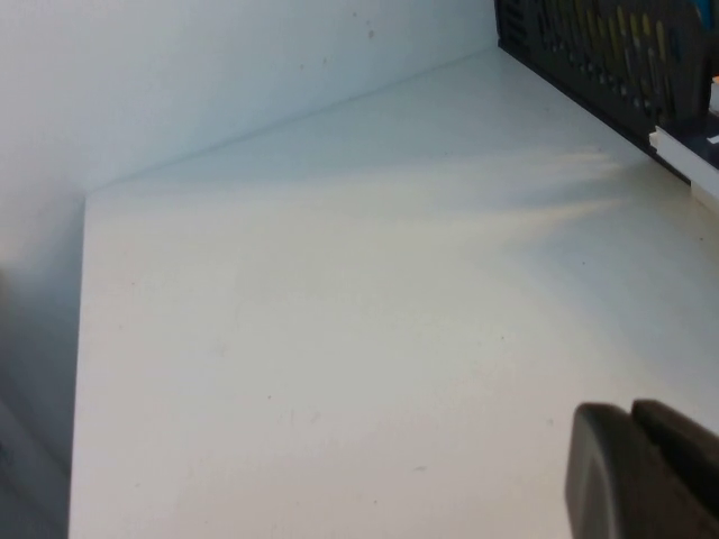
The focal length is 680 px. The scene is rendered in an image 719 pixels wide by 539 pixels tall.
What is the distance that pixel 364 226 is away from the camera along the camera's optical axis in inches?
17.64

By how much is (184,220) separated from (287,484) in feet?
0.840

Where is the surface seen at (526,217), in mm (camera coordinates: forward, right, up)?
(417, 105, 38)

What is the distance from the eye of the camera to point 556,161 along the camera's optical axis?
455 mm

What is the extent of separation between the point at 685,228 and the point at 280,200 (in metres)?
0.267

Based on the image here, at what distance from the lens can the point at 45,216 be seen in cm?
56.4

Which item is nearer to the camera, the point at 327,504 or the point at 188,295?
the point at 327,504

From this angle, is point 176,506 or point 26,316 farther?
point 26,316

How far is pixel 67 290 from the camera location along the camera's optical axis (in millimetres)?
608

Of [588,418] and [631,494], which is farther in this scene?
[588,418]

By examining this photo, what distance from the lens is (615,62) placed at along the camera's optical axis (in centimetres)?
43.4

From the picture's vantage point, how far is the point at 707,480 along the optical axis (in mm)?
85

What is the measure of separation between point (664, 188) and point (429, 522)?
0.254 meters

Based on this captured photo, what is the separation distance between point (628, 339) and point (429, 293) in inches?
4.23

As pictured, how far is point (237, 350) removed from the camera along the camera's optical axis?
384 millimetres

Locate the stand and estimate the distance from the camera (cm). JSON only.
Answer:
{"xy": [607, 57], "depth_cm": 44.1}

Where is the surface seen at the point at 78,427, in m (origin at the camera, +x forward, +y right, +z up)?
(0.367, -0.149, -0.080)

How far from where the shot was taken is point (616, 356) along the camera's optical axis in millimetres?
322
